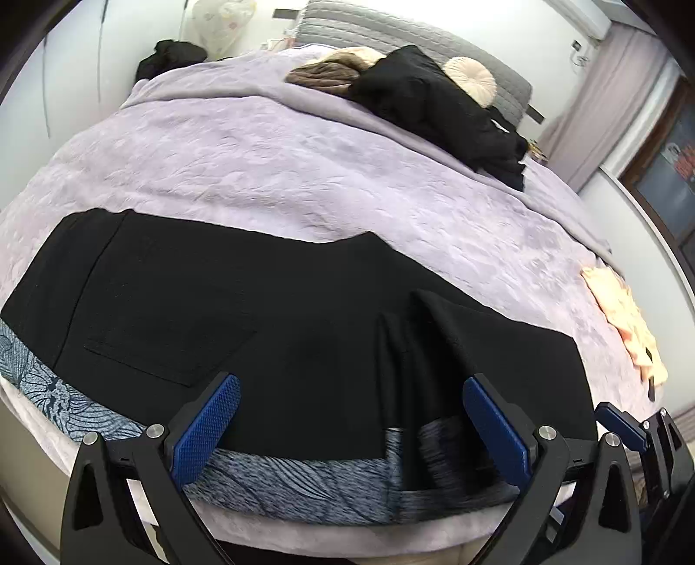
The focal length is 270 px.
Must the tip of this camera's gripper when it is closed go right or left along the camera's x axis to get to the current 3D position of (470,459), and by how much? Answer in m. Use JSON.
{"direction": "right", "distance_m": 0.063}

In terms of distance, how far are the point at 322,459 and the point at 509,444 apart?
96 millimetres

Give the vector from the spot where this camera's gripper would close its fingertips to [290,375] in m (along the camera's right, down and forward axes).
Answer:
(-0.032, 0.009, 0.017)

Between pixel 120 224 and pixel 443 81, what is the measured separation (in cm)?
60.5

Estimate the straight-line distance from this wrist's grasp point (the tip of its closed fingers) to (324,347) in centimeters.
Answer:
3.5

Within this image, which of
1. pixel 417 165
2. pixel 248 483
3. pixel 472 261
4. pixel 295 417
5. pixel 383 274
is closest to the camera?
pixel 248 483

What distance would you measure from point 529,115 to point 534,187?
1.795 metres

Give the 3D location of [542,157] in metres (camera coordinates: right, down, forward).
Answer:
(1.565, -1.135, 1.516)

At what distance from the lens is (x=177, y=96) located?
1.089 ft

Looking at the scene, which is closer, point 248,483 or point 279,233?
point 248,483

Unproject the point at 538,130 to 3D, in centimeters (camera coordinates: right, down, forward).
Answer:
(161.8, -142.3, 151.2)

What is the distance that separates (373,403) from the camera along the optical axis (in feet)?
0.489

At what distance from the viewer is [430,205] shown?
12.59 inches

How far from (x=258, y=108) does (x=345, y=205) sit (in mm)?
277

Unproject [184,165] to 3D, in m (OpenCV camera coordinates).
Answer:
(-0.182, -0.149, 0.234)

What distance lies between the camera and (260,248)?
7.46 inches

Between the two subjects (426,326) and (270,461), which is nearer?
(270,461)

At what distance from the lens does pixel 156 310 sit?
14.1 cm

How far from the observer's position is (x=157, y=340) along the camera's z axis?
0.432 ft

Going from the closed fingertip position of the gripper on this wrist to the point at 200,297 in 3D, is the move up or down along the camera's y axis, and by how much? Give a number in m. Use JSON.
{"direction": "up", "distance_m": 0.036}

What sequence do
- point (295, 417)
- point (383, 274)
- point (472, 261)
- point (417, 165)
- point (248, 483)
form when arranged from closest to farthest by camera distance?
point (248, 483) → point (295, 417) → point (383, 274) → point (472, 261) → point (417, 165)

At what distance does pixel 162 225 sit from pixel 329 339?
0.528 feet

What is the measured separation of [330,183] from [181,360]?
0.733 feet

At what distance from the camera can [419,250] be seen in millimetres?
257

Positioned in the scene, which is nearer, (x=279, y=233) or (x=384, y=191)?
(x=279, y=233)

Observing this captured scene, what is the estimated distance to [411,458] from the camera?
5.12 inches

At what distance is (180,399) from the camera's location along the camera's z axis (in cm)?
11.8
